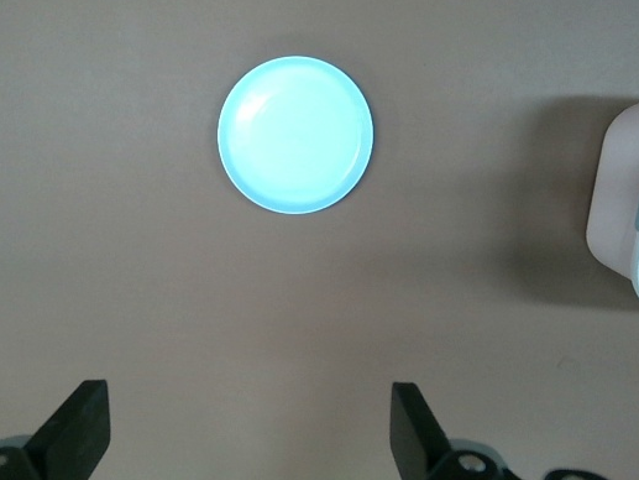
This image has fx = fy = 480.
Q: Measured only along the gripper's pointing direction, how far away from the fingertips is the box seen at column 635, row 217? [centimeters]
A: 28.5 cm.
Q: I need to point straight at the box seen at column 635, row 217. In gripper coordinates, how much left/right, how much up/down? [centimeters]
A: 34.2 cm right, then 4.8 cm up.
